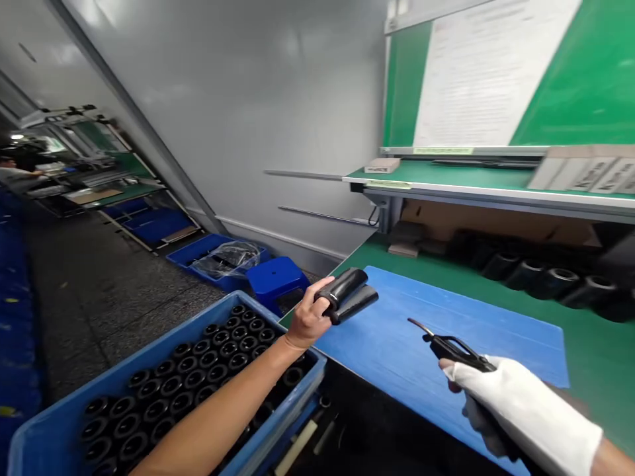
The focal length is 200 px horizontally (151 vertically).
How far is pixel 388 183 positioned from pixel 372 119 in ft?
1.161

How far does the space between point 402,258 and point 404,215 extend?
23.6cm

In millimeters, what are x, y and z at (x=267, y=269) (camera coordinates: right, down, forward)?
(-314, 264, 1313)

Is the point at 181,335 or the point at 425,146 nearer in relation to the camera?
the point at 425,146

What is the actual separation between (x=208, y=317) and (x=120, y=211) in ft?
10.350

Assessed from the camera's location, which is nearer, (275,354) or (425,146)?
(275,354)

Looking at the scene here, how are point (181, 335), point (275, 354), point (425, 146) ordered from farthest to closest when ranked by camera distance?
point (181, 335) → point (425, 146) → point (275, 354)

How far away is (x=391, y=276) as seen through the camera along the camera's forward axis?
66.0 centimetres

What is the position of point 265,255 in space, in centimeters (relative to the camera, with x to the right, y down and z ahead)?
(-46.4, 20.5, 185.0)

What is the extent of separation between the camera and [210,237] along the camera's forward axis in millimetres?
2391

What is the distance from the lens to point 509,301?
1.803ft

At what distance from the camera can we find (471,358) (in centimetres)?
20.6

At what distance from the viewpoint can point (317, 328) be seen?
1.140ft

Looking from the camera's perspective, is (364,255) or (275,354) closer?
(275,354)

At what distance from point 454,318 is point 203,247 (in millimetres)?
2399

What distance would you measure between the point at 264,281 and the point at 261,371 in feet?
2.920

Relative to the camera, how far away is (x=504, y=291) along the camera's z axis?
576 mm

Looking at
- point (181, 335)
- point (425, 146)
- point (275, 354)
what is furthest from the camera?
point (181, 335)

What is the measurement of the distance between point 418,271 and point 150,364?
0.855m

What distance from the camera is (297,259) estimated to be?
1.611 meters

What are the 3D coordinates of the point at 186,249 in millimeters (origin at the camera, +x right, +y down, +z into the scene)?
(-1439, 167, 2320)

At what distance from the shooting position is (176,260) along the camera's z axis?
6.783 feet

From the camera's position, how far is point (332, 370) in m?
0.801
